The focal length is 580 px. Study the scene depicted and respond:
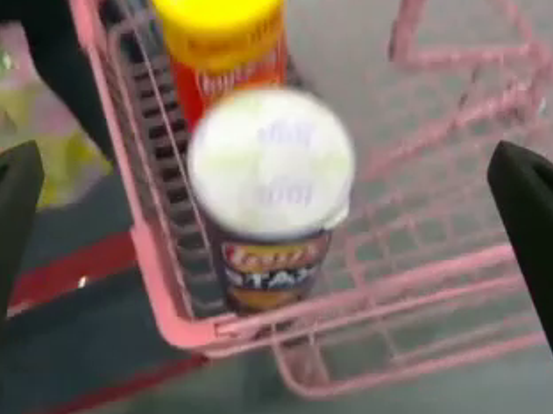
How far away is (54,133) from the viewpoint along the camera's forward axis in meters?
0.511

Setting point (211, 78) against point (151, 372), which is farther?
point (151, 372)

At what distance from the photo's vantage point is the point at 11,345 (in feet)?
3.177

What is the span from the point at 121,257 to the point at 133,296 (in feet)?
1.309

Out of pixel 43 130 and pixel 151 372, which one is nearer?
pixel 43 130

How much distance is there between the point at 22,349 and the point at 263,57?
85.7 cm

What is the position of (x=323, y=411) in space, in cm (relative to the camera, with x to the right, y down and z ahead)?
(7.5, 34.6, 100.4)

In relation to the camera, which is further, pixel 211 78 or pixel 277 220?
pixel 211 78

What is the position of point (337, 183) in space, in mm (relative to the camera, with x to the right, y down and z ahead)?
(23, -9, 227)

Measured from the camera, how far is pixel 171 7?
26.9 centimetres

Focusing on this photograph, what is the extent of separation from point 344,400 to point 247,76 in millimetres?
812

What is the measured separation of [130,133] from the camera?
0.389 meters

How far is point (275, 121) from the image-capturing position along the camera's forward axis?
23.5cm

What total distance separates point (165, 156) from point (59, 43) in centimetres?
31.4

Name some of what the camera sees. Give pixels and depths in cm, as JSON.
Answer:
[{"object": "red can", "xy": [222, 15], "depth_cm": 26.6}, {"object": "blue can", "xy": [270, 209], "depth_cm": 22.1}]

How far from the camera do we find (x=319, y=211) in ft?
0.728

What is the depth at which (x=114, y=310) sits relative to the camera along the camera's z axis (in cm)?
96.3

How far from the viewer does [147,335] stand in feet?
3.105
